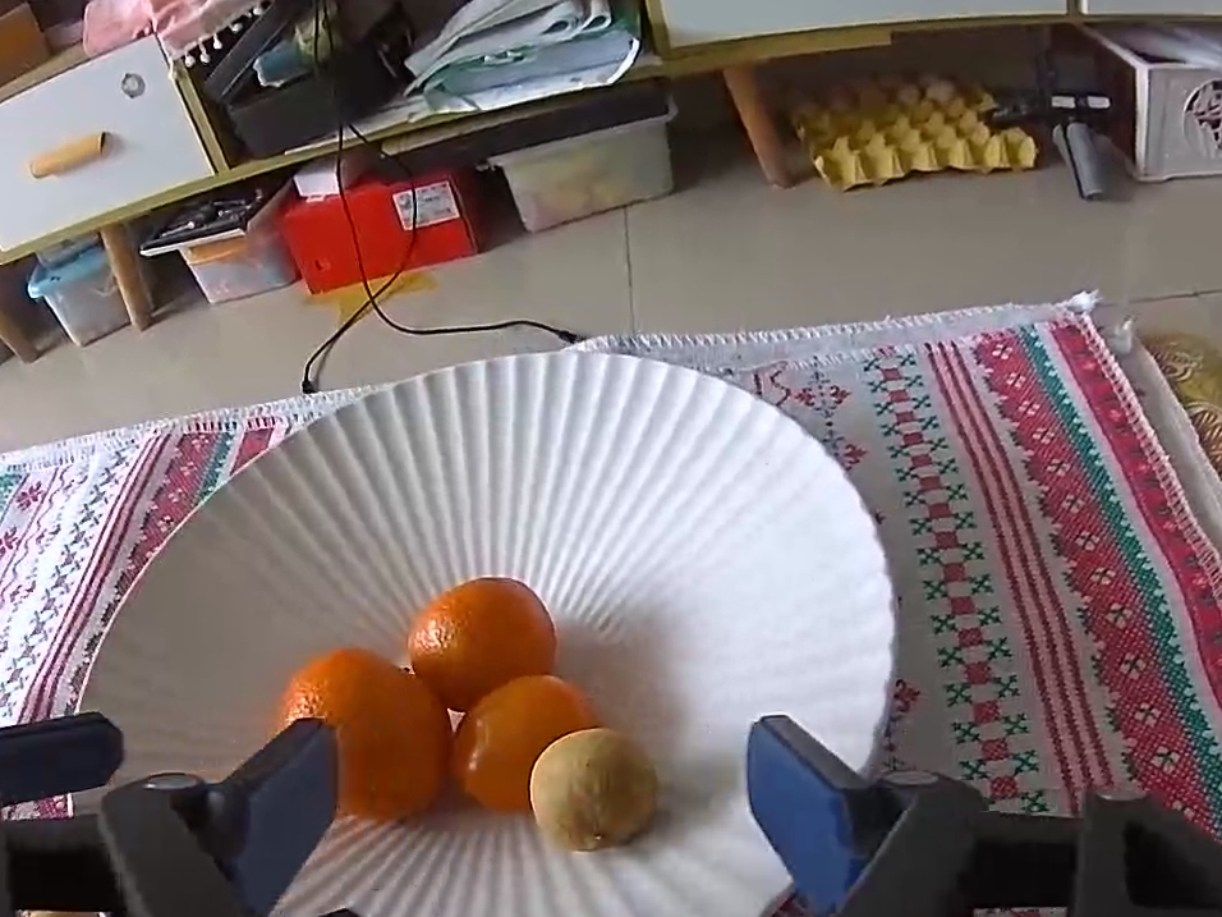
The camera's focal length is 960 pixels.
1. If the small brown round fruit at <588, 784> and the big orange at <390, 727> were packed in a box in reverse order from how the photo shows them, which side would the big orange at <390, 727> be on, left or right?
Right
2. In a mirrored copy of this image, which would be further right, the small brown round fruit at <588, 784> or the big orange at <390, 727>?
The big orange
